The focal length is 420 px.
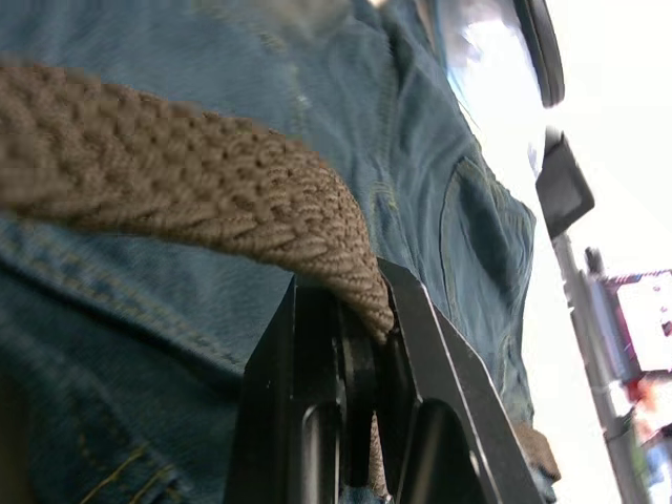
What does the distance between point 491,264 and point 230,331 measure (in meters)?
0.33

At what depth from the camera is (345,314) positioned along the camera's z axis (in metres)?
0.07

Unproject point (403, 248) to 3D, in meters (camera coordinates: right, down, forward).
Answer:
(0.046, -0.002, 0.271)

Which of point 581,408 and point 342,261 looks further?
point 581,408

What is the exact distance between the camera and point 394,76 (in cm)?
34.3

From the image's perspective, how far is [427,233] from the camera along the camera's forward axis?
0.33m

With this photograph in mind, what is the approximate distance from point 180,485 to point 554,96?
716mm

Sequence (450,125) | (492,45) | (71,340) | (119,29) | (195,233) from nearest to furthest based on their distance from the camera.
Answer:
(195,233) < (71,340) < (119,29) < (450,125) < (492,45)

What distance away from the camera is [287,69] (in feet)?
0.79

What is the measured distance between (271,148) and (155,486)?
0.10 m

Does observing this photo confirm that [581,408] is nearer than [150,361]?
No

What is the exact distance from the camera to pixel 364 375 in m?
0.06

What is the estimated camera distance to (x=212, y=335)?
0.478ft

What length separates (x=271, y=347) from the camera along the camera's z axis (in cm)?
6.4

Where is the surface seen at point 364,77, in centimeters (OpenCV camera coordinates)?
(2.4, -13.4, 31.9)

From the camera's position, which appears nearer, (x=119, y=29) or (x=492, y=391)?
(x=492, y=391)

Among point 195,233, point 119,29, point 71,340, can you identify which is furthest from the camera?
point 119,29

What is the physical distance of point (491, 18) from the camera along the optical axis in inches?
20.25

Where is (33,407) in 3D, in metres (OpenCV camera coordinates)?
(-0.074, 0.038, 0.101)

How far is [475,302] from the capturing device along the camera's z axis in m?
0.37

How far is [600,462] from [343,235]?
0.67 m

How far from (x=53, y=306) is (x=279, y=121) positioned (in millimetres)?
143
